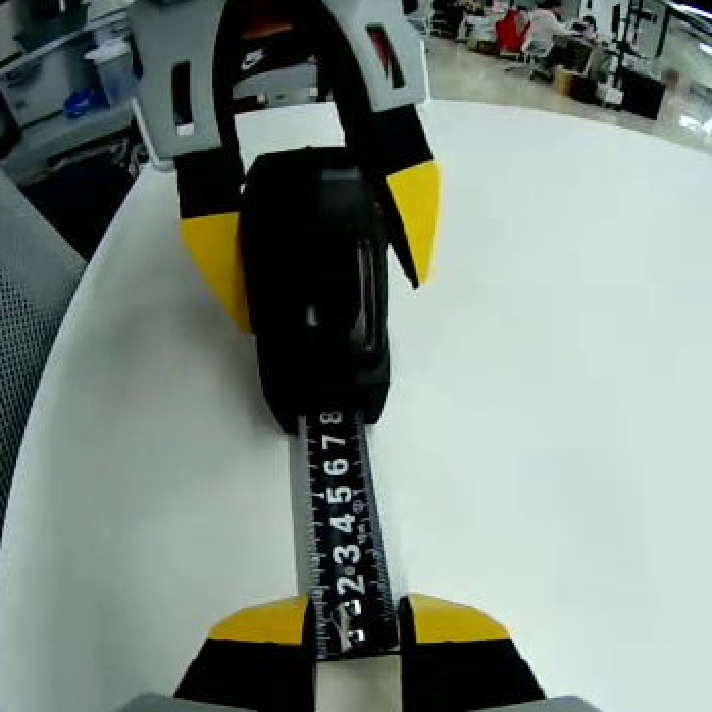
Query: Jaw opening for the tape measure at [351, 600] in mm? Reply in plain English.
Result: Edge to edge, the tape measure at [351, 600] spans 23 millimetres.
Query: please estimate depth for the tape measure at [351, 600]
Measure in mm. Reply in plain English.
Result: The depth of the tape measure at [351, 600] is 114 millimetres.
